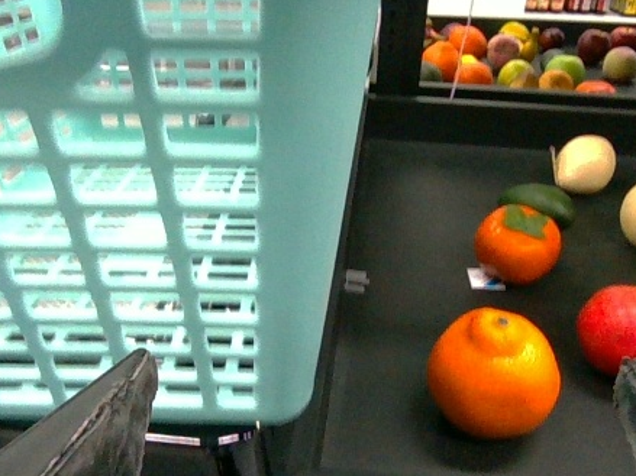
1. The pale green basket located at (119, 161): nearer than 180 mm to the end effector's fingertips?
Yes.
